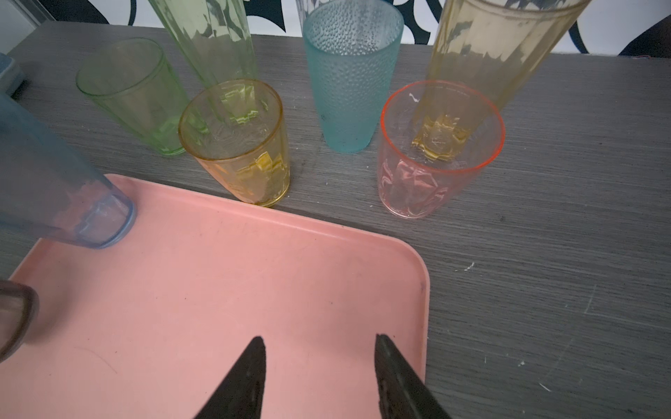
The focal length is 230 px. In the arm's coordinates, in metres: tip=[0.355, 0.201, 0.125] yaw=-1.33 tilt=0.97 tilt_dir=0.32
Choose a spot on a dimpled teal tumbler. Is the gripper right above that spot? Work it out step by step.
Dimpled teal tumbler: pixel (352, 31)
Where the gripper would land: (335, 347)
Error right in the image ≈ 0.029 m
Error up in the image ≈ 0.235 m
Image right, in the arm's axes = (cos(yaw), sin(yaw)) = (cos(-1.33), sin(-1.33)) = (0.238, -0.971)
Image up, in the arm's axes = (-sin(yaw), cos(yaw)) = (0.971, 0.238)
Move = error right · image right + error up · image up = 0.029 · (0.238, -0.971) + 0.235 · (0.971, 0.238) = (0.235, 0.028) m
New position = tip + move = (0.355, 0.201) + (0.235, 0.028) = (0.590, 0.229) m
Length of the move = √(0.235² + 0.028²) = 0.237 m
Lined up (within 0.02 m)? 0.237 ≥ 0.02, so no
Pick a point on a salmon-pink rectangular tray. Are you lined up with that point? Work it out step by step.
Salmon-pink rectangular tray: pixel (220, 272)
Where the gripper would land: (335, 347)
Error right in the image ≈ -0.108 m
Error up in the image ≈ 0.059 m
Image right, in the arm's axes = (cos(yaw), sin(yaw)) = (cos(-1.33), sin(-1.33)) = (0.238, -0.971)
Image up, in the arm's axes = (-sin(yaw), cos(yaw)) = (0.971, 0.238)
Move = error right · image right + error up · image up = -0.108 · (0.238, -0.971) + 0.059 · (0.971, 0.238) = (0.032, 0.119) m
New position = tip + move = (0.355, 0.201) + (0.032, 0.119) = (0.387, 0.320) m
Length of the move = √(0.032² + 0.119²) = 0.123 m
Lined up (within 0.02 m)? 0.123 ≥ 0.02, so no
